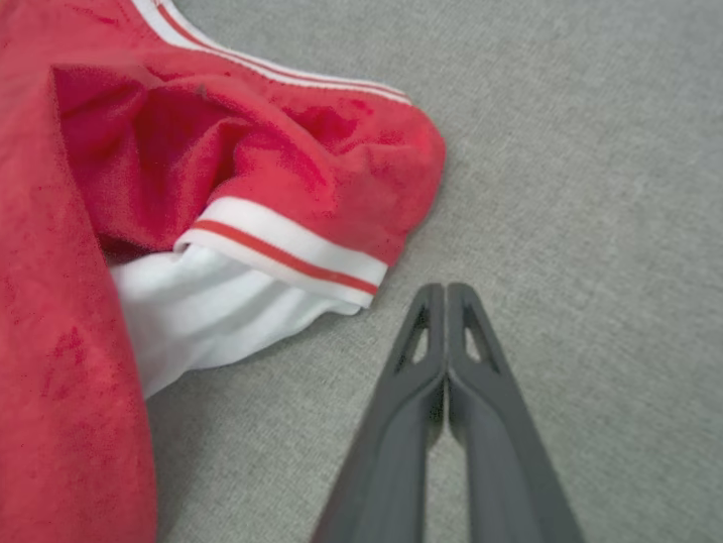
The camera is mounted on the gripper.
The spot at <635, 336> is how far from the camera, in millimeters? 152 mm from the camera.
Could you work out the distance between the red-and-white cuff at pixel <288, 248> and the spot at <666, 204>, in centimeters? Estimated: 13.4 cm.
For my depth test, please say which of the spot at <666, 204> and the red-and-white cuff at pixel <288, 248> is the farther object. It would be the spot at <666, 204>.
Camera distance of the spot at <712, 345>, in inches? The depth is 5.7 in.
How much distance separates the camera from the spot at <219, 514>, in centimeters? That's 17.1 cm.
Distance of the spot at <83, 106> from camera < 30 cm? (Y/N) Y
